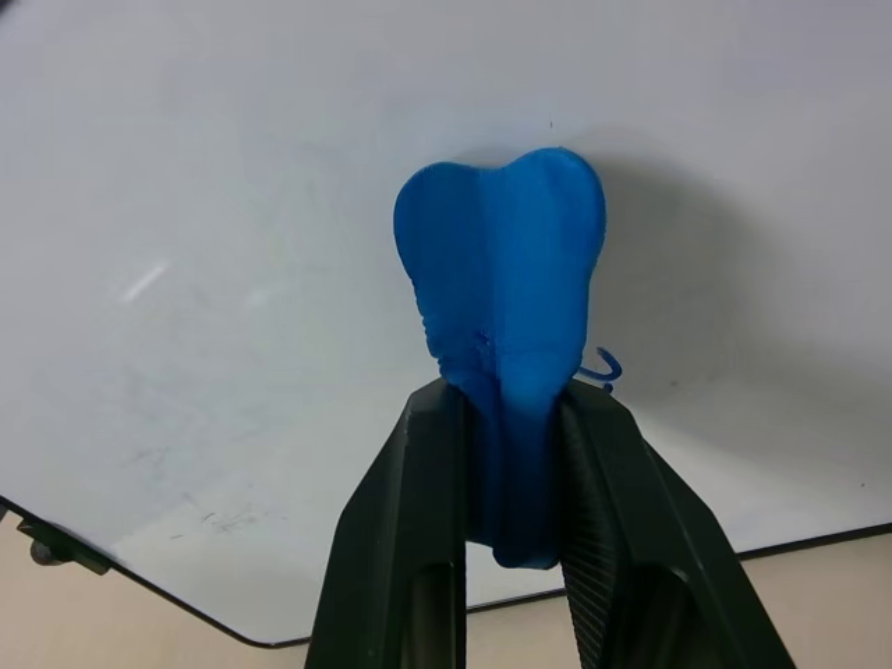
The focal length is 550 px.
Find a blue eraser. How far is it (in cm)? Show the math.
Location: (499, 244)
Edges: (493, 168), (547, 567)
Apparent span = √((547 - 493)² + (567 - 168)²) = 403 px
Real span ≈ 6.1 cm
Depth = focal length · real span / apparent span = 550 · 6.1 / 403 = 8.3 cm
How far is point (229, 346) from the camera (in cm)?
12.3
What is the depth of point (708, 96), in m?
0.08
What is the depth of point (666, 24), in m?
0.08
